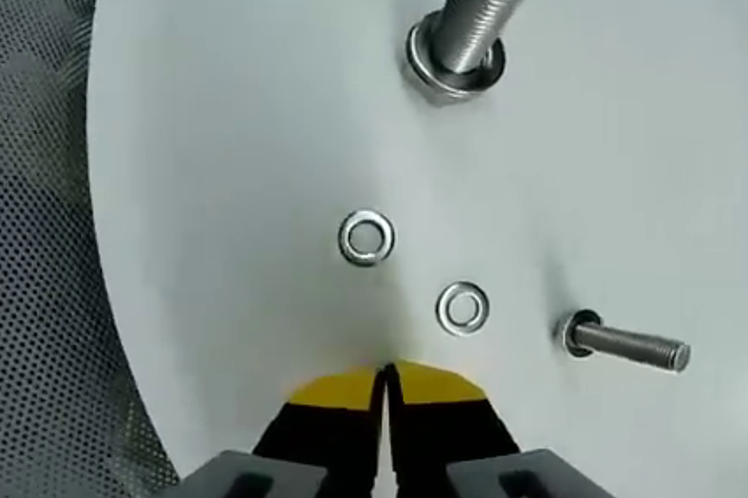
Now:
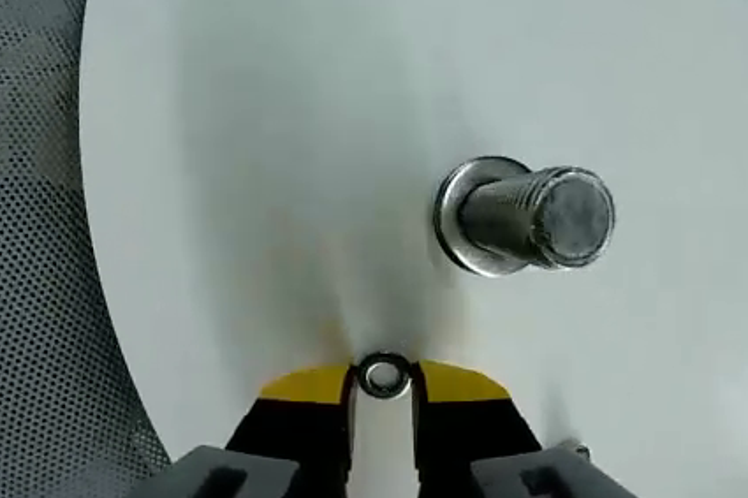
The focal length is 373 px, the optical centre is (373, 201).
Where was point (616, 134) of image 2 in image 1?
[554, 22]
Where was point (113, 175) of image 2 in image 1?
[120, 64]
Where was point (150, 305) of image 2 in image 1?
[137, 172]
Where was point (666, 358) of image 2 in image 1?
[652, 222]
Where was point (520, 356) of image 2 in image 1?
[504, 197]
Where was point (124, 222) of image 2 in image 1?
[124, 100]
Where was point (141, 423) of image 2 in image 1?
[105, 332]
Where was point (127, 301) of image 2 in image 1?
[113, 174]
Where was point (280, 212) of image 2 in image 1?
[273, 70]
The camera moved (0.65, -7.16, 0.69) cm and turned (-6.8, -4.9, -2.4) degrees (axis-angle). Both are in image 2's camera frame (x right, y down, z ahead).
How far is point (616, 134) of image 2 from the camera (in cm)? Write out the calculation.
Same point in image 1: (554, 22)
Lens distortion: too large to triangulate
Depth ≈ 12.3 cm
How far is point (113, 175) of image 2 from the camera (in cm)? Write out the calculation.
Same point in image 1: (120, 64)
Lens distortion: too large to triangulate
Depth ≈ 12.6 cm
